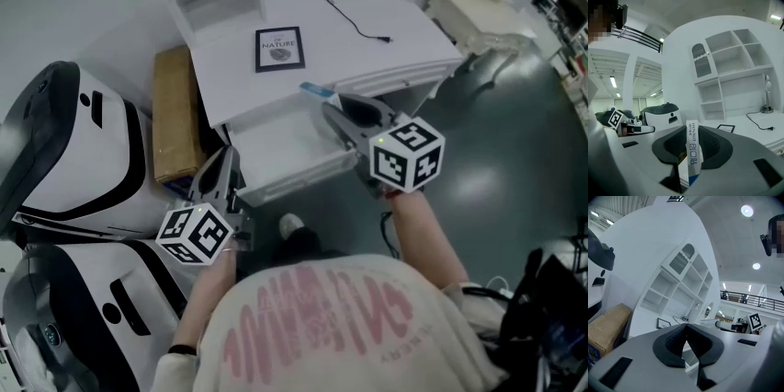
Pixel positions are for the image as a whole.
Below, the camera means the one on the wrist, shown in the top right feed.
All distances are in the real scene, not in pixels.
The vector from point (677, 86) to point (668, 74) has a length of 18.6 inches.
In the real scene, point (737, 98) and point (717, 108) are separated by 13.0 inches, point to point.
The z-distance from the camera to point (661, 116) is 27.5 inches.
As the crow flies, point (683, 105) to point (661, 116) is 21.4 inches.
The depth at point (648, 103) is 219.3 inches.
